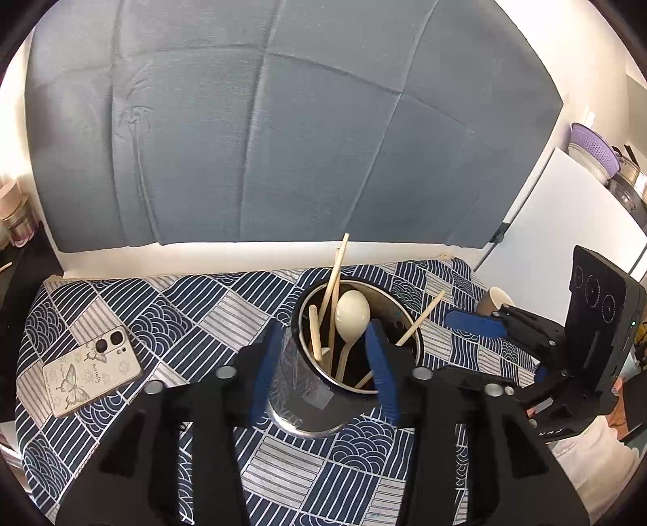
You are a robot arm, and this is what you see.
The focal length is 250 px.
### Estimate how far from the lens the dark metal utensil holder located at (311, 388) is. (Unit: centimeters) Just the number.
15.2

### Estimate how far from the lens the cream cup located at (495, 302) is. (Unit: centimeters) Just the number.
45.7

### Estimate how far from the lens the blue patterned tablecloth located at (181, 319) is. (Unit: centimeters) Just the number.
29.1

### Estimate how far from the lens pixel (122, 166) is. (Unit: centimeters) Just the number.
24.2

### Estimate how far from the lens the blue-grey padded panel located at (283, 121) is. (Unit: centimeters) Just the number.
28.9

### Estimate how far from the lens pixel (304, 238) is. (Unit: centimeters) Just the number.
46.1

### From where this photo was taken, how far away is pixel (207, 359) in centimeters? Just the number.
26.6

